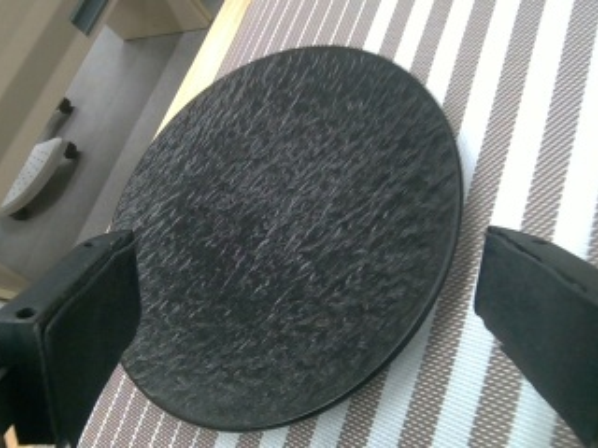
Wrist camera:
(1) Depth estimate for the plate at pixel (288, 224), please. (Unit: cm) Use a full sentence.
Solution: The plate at pixel (288, 224) is at a depth of 21.2 centimeters.
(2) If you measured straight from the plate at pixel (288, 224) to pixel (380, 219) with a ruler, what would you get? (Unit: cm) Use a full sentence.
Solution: A straight line from the plate at pixel (288, 224) to pixel (380, 219) would be 4.9 centimeters long.
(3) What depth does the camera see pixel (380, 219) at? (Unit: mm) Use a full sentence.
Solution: The distance from the camera to pixel (380, 219) is 187 millimeters.
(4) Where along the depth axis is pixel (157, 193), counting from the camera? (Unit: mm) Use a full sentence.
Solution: The distance between the lens and pixel (157, 193) is 255 millimeters.
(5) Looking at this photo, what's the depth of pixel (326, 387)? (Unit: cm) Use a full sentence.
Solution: Pixel (326, 387) has a depth from the camera of 15.8 centimeters.
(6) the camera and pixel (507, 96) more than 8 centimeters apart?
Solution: Yes.
